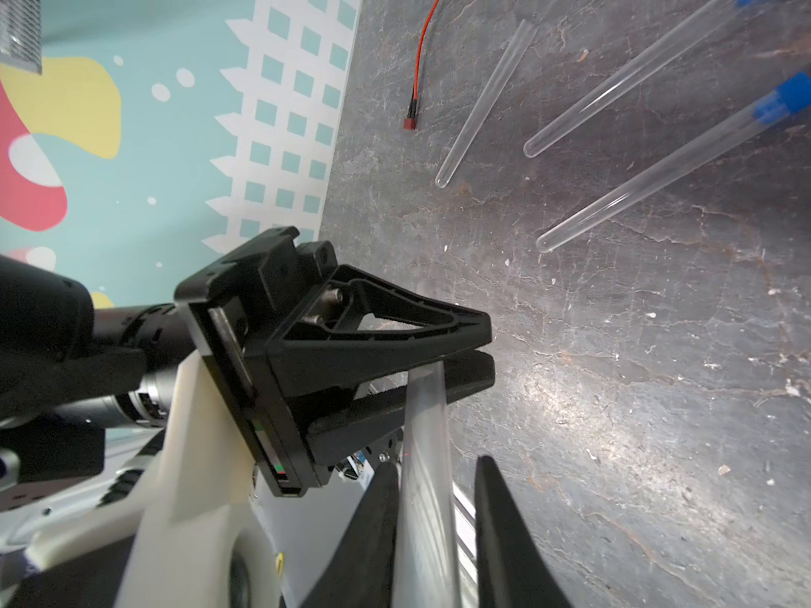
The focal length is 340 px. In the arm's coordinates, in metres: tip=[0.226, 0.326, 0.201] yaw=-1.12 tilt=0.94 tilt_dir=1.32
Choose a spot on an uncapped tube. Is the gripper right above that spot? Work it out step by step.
Uncapped tube: pixel (484, 99)
Going straight down, the gripper lands at: (644, 395)
Gap right in the picture ≈ -0.124 m
Gap up in the picture ≈ 0.247 m
Picture right, in the arm's axes = (cos(yaw), sin(yaw)) = (cos(-1.12), sin(-1.12)) = (0.436, -0.900)
Picture up, in the arm's axes = (-sin(yaw), cos(yaw)) = (0.900, 0.436)
Move = gap right × picture right + gap up × picture up = -0.124 × (0.436, -0.900) + 0.247 × (0.900, 0.436) = (0.168, 0.219) m
New position = tip + move = (0.226, 0.326) + (0.168, 0.219) = (0.394, 0.545) m
Distance to move = √(0.168² + 0.219²) = 0.276 m
Lined up (within 0.02 m)? 0.276 ≥ 0.02, so no
